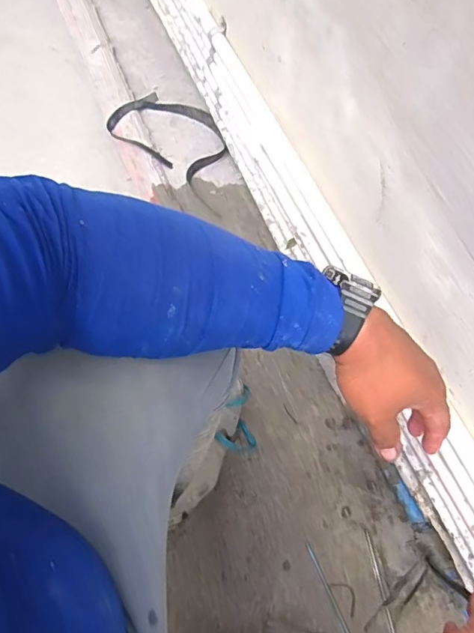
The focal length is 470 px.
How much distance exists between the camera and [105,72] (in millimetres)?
1179

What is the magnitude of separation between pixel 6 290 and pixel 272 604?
674mm

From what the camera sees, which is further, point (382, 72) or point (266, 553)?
point (266, 553)

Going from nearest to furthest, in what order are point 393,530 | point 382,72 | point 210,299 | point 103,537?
point 210,299
point 103,537
point 382,72
point 393,530

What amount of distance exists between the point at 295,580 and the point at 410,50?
715mm

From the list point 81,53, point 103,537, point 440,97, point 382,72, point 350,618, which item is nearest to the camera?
point 103,537

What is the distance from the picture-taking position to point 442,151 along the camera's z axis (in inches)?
18.45

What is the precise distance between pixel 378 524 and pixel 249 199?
0.699 m

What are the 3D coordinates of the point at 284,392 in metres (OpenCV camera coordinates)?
(0.087, 0.145, 0.873)

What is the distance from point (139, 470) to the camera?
1.268ft

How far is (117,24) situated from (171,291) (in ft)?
3.963

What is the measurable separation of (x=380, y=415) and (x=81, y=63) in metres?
1.194

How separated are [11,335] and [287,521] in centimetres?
63.1

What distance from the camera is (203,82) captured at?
3.450 feet

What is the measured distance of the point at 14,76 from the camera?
119.8 cm

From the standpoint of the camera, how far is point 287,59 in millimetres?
722

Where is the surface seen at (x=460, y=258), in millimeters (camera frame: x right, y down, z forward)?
(226, -56, 490)

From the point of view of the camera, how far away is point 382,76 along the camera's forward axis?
50.9 cm

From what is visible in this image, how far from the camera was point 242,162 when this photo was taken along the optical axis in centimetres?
97.7

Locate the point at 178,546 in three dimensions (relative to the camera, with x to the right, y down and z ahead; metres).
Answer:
(-0.098, 0.385, 0.752)

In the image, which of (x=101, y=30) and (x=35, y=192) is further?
(x=101, y=30)

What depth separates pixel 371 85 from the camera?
531mm

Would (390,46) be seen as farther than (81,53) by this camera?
No
